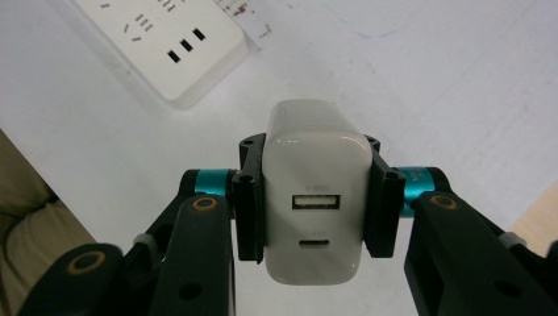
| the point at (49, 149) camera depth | 10 inches. |
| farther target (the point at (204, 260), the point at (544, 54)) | The point at (544, 54). |
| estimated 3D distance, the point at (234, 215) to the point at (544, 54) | 13 inches. |
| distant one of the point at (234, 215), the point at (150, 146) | The point at (150, 146). |
